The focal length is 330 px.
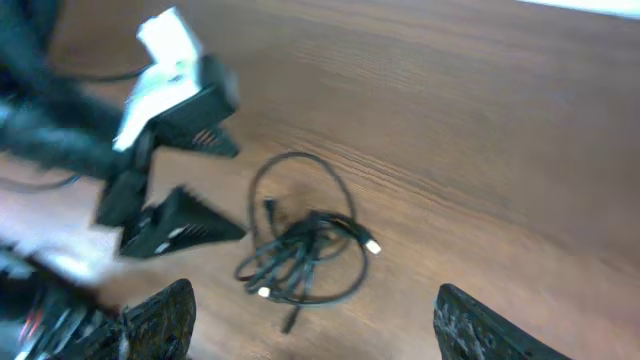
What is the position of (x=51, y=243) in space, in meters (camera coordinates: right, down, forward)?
(-0.422, 0.102, 0.511)

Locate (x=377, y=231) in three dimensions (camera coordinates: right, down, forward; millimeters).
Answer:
(82, 71, 441)

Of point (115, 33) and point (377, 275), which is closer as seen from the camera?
point (377, 275)

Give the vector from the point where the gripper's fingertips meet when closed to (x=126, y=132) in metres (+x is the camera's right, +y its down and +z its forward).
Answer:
(-0.125, -0.066, 0.118)

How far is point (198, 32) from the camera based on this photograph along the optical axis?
2.166 ft

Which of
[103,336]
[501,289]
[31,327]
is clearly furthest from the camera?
[31,327]

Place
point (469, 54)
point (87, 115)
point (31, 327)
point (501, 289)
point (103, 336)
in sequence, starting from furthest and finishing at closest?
point (469, 54)
point (31, 327)
point (501, 289)
point (87, 115)
point (103, 336)

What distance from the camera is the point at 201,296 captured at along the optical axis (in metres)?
0.441

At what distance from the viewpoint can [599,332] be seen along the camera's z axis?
14.07 inches

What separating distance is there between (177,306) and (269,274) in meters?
0.369

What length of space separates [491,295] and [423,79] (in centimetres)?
33.7

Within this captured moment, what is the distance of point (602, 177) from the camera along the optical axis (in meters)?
0.424

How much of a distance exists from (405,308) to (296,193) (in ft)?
0.698

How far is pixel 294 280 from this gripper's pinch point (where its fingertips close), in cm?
35.0

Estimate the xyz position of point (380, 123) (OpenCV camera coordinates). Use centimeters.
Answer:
(9.9, -8.7, 50.8)

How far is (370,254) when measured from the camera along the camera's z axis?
43.0 cm

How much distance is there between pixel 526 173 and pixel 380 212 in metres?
0.207

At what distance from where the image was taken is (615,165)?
1.406 ft

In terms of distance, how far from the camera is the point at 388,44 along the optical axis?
0.572 meters

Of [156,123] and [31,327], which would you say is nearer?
[156,123]

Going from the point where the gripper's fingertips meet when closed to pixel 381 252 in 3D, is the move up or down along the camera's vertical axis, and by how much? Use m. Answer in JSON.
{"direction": "down", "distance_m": 0.062}

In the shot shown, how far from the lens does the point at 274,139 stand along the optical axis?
0.526 metres

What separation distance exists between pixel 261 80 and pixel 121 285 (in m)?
0.395

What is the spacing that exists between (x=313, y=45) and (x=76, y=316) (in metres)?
0.557

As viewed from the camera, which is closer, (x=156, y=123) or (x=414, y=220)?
(x=156, y=123)

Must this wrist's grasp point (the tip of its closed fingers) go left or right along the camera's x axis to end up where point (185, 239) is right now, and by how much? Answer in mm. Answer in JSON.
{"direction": "left", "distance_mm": 98}

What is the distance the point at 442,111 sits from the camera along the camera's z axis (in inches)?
19.70
